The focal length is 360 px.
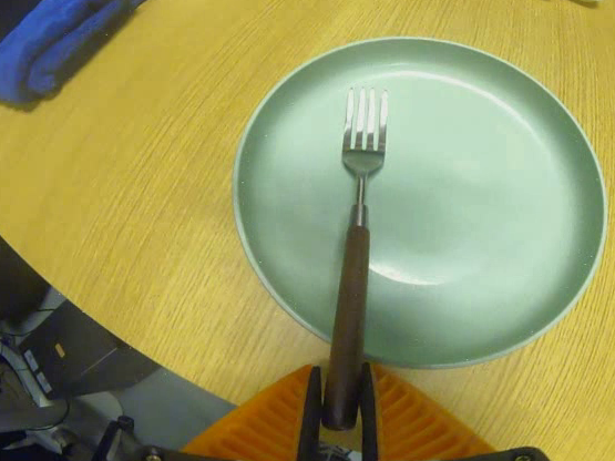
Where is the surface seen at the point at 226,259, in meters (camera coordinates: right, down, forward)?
(-0.046, 0.019, 0.200)

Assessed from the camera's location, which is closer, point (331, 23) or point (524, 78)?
point (524, 78)

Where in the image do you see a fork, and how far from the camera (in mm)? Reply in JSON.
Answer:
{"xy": [356, 236], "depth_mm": 172}

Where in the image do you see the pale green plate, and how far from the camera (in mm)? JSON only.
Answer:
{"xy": [506, 181], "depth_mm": 186}

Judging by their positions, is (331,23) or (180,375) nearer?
(180,375)

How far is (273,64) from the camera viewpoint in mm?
243

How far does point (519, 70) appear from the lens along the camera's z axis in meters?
0.178

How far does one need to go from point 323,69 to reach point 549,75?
0.595 feet

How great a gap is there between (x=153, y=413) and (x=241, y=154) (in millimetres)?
1087

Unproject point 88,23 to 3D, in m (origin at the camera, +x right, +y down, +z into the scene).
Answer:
(-0.220, -0.227, 0.247)

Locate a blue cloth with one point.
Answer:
(58, 37)

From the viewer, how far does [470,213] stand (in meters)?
0.185

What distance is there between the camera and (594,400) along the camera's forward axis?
14.3cm

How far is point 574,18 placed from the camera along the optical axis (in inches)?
9.12

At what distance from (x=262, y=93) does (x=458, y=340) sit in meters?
0.214

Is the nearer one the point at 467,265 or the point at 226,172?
the point at 467,265

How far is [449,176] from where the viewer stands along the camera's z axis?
193 mm

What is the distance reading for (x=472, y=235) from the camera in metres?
0.182

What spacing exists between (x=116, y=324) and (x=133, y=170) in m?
0.118

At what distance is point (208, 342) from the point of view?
187 mm

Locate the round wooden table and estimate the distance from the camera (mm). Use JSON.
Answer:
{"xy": [152, 181], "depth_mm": 223}
